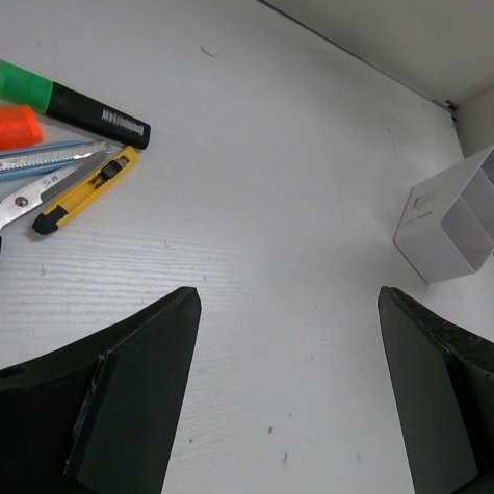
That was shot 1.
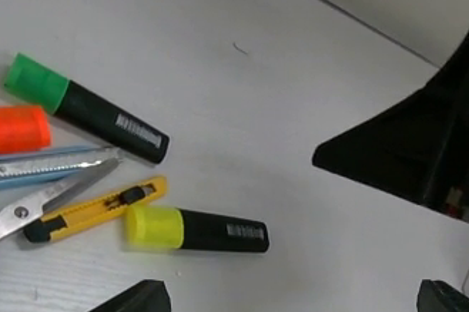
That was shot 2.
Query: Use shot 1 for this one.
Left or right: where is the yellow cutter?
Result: left
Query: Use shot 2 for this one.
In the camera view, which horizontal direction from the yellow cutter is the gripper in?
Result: right
